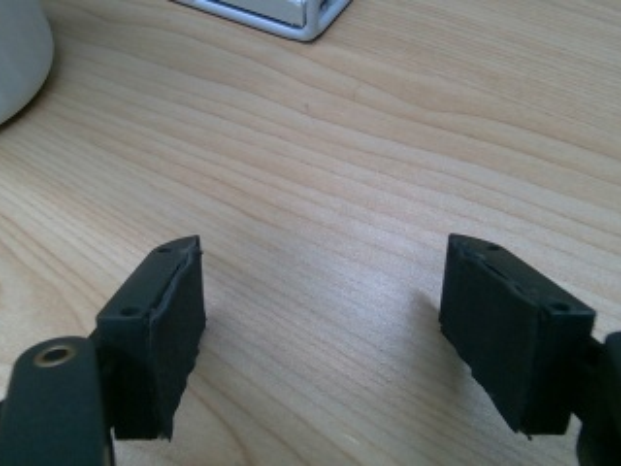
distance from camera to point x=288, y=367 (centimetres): 10
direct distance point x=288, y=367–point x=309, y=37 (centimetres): 12
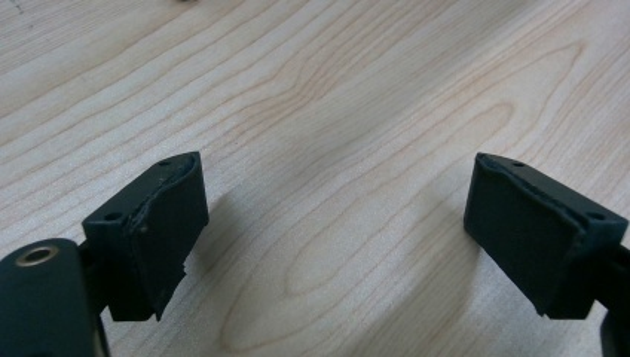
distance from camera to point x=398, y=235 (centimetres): 10
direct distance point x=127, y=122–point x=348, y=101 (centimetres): 8
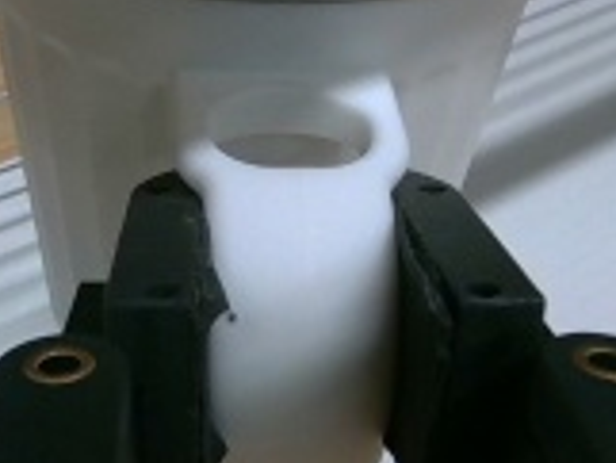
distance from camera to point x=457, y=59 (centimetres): 10
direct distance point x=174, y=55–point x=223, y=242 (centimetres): 2
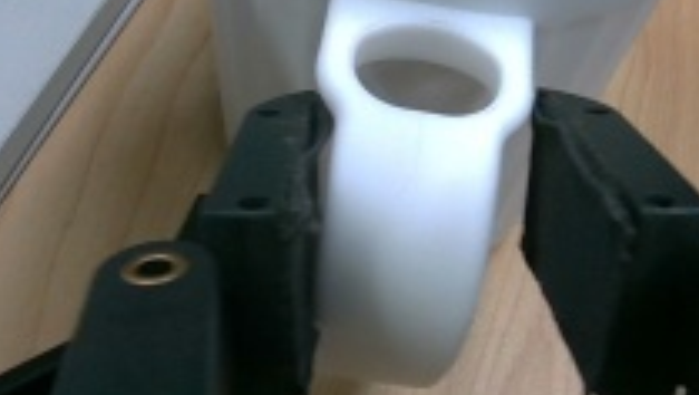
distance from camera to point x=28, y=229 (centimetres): 17
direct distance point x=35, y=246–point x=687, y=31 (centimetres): 20
